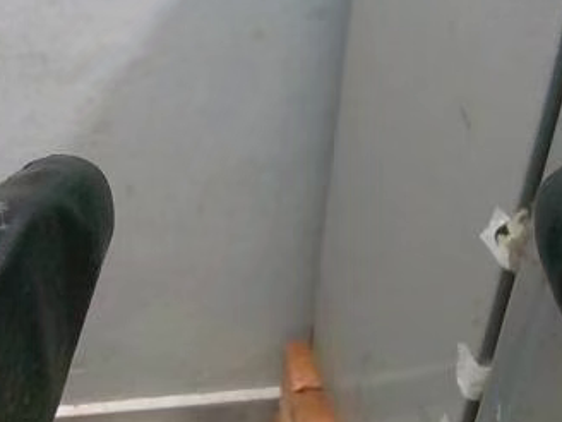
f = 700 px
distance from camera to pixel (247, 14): 32.2 inches
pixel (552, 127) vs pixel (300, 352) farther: pixel (300, 352)
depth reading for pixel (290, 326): 40.8 inches
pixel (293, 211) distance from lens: 37.3 inches
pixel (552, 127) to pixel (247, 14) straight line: 18.8 inches
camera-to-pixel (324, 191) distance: 37.0 inches
